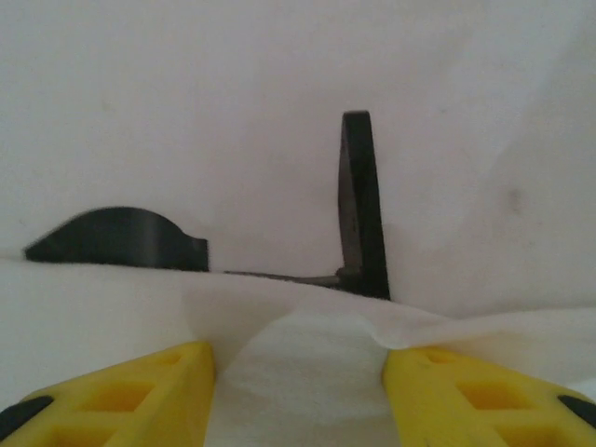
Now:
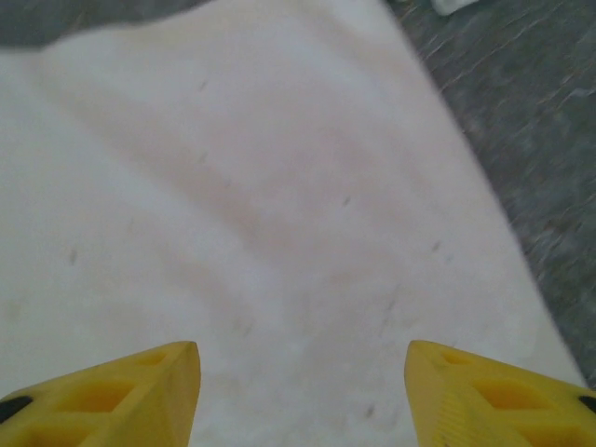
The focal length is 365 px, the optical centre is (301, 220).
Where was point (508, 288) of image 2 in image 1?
out of view
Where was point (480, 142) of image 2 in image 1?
out of view
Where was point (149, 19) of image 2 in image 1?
out of view
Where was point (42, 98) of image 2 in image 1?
out of view
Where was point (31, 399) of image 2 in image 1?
on the gripper
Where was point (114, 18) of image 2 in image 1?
out of view
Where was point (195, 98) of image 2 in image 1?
out of view
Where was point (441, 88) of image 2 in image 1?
out of view
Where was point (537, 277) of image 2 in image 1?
out of view
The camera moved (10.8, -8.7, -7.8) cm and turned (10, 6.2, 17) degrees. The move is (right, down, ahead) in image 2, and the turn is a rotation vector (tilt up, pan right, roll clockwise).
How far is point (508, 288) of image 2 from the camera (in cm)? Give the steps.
Match in image 1: out of view, so can't triangulate
Depth ~ 17.6 cm
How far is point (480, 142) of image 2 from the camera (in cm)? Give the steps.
Match in image 1: out of view, so can't triangulate
Depth ~ 18.2 cm
